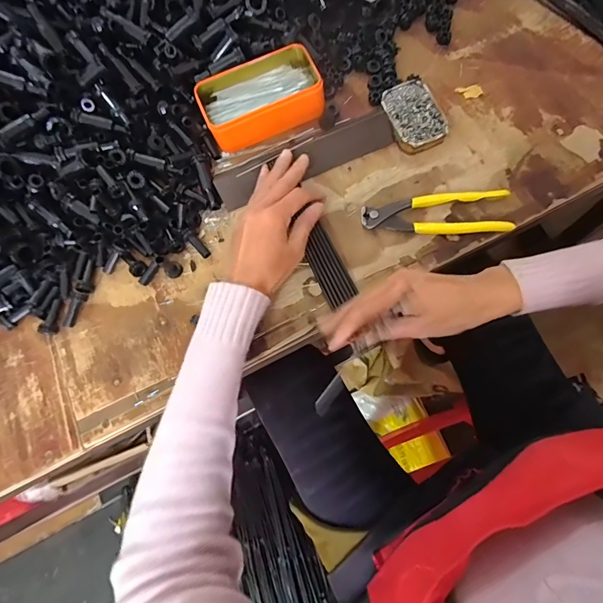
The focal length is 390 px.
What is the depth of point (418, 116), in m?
0.460
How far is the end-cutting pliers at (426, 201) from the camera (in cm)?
43.4
